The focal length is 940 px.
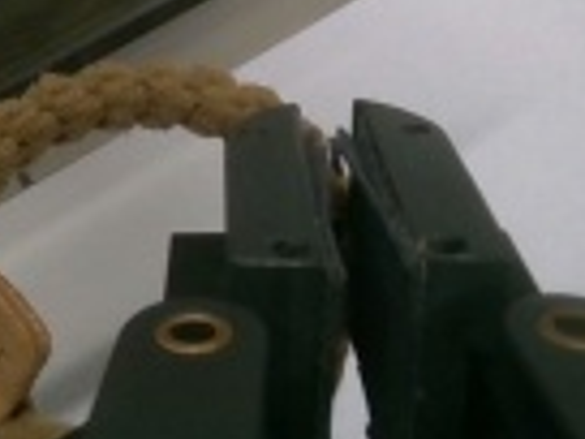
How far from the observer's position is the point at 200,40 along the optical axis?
0.15 m

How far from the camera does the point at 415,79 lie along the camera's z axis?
0.830ft

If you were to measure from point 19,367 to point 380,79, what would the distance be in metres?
0.18

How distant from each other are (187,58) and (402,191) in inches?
2.97

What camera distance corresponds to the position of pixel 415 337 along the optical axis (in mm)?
80

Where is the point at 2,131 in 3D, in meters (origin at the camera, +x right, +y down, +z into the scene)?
(-0.031, -0.009, 0.097)

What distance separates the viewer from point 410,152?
9.5 cm

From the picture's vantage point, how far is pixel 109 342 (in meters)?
0.22

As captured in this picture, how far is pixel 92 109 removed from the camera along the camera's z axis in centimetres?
9.9

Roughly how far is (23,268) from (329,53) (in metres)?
0.10

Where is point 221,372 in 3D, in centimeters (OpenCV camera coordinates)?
(-0.5, 1.1, 6.9)

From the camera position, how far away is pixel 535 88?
0.25m

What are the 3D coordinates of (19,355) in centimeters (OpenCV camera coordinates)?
(-2.7, 1.3, 9.1)

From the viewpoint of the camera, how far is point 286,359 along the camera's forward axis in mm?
80

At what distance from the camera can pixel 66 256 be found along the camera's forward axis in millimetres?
227

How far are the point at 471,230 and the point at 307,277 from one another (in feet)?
0.05
